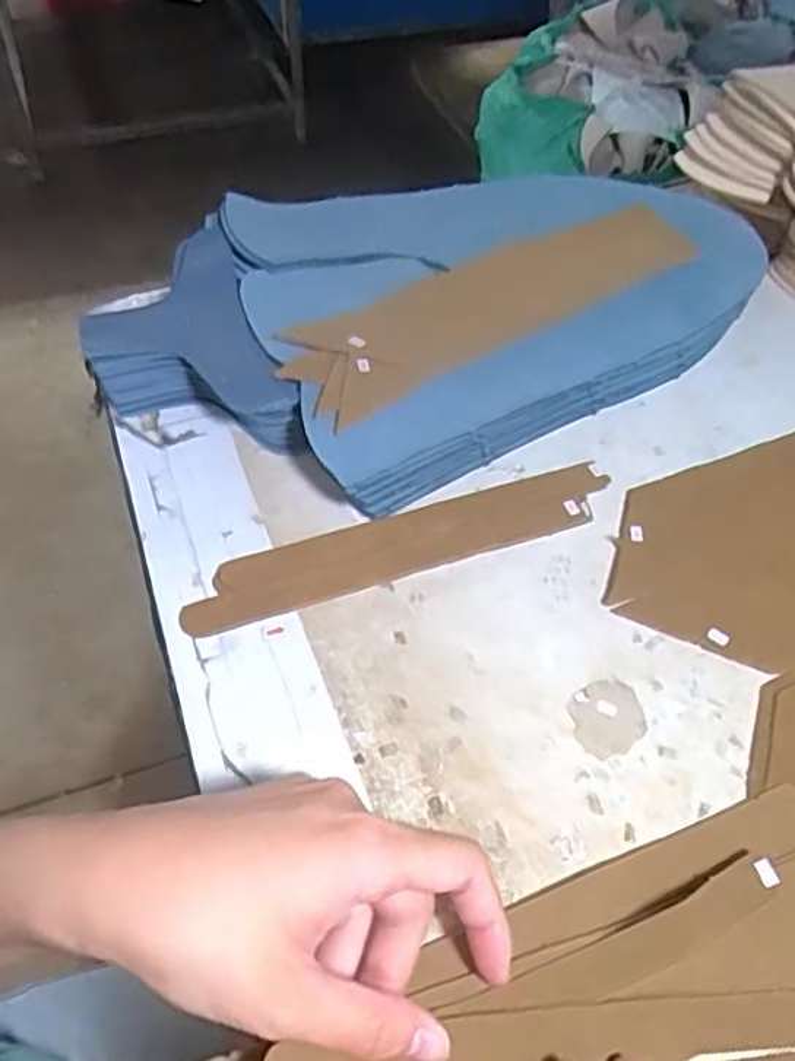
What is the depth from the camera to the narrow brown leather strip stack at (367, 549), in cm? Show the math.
Edges: (181, 611), (609, 481)
True size parallel to the image plane ≈ 20.9 cm
Size in the image = √((609 − 181)² + (611 − 481)²) = 447 px
Focal length ≈ 840 px
Depth = focal length × true size / size in the image = 840 × 20.9 / 447 = 39.3 cm
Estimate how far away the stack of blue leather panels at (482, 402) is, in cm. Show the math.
Edges: (82, 329), (757, 290)
True size parallel to the image plane ≈ 37.9 cm
Size in the image = √((757 − 82)² + (329 − 290)²) = 676 px
Depth = focal length × true size / size in the image = 840 × 37.9 / 676 = 47.1 cm
